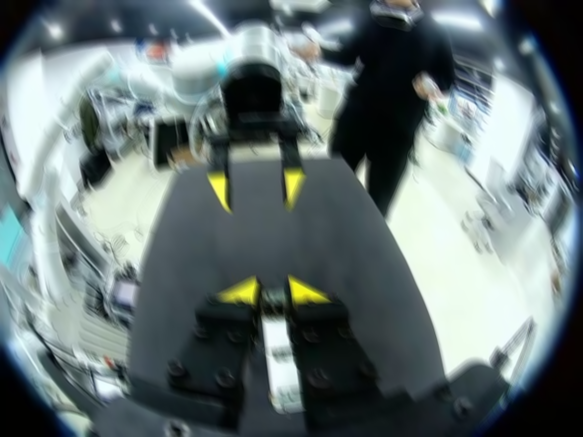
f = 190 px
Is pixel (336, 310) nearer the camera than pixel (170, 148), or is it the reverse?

pixel (336, 310)

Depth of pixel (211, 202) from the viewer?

roughly 55.0 cm

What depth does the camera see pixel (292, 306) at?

roughly 8.6 cm

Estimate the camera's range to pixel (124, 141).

roughly 252.5 cm

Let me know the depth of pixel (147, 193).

roughly 177.4 cm

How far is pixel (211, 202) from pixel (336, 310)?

roughly 53.2 cm

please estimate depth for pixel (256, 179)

roughly 62.7 cm

